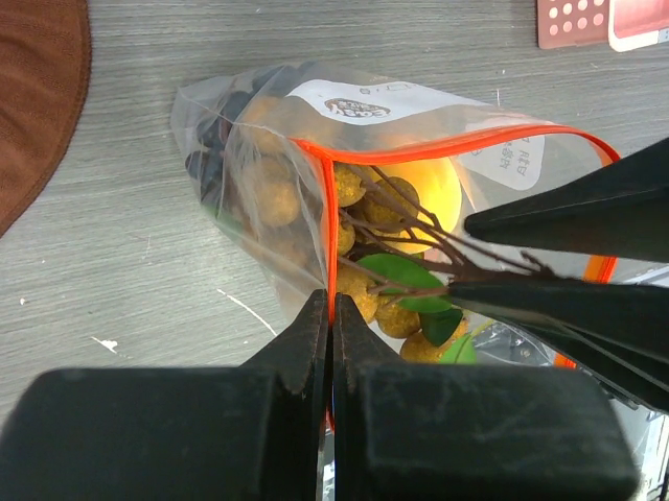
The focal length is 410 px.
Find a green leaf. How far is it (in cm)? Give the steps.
Position in the image: (437, 326)
Edge pixels: (422, 331), (459, 324)
Apparent size = √((459 − 422)² + (331 − 324)²) = 38 px
True size ≈ 1.6 cm
Depth = focal length × true size ÷ apparent size = 410 × 1.6 ÷ 38 = 17.3 cm
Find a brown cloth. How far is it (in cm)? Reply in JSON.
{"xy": [45, 33], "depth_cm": 26.1}
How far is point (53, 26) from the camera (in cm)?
26.2
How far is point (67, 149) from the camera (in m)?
0.287
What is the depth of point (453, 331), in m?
0.176
